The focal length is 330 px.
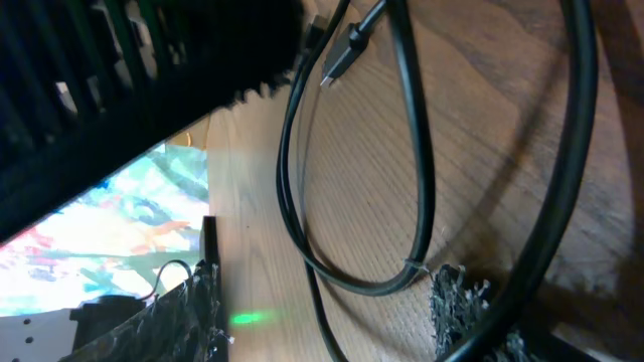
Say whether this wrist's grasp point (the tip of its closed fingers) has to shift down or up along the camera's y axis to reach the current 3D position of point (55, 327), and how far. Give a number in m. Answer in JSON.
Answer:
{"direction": "down", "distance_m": 0.125}

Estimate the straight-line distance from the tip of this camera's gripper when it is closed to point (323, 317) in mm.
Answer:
76

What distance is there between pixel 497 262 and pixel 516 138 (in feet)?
0.10

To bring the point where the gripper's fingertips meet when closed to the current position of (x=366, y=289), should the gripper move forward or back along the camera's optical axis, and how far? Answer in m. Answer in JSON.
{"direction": "forward", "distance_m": 0.036}

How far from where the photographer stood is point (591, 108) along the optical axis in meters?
0.06

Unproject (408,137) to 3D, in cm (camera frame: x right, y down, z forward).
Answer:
(3.2, -1.5, 11.8)

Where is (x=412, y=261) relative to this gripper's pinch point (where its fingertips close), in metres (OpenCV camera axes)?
(0.030, -0.008, 0.011)

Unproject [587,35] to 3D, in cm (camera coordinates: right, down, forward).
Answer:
(5.4, -2.9, 6.6)

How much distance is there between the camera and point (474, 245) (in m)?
0.09

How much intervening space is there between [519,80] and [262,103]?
27.2 cm

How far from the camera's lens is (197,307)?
0.08 meters

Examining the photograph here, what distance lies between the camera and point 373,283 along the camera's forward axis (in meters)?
0.13

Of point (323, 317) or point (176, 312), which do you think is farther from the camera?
point (323, 317)

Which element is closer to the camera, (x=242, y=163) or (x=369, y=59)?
(x=369, y=59)

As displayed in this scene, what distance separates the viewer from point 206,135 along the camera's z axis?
842 millimetres

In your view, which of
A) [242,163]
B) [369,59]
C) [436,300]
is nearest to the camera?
[436,300]

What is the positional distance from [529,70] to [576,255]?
44mm

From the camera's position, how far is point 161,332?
0.07 m

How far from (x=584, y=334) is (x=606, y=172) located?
0.106 ft

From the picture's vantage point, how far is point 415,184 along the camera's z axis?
113 millimetres

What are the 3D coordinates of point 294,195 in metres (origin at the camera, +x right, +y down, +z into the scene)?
(-0.017, 0.011, 0.220)

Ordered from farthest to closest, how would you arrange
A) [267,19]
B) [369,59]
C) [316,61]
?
[316,61], [369,59], [267,19]

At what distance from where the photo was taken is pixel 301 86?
0.22 metres

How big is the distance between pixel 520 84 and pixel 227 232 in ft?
1.35

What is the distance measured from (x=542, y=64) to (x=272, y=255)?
215 millimetres

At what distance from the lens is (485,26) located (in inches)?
3.62

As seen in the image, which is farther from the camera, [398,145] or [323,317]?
[323,317]
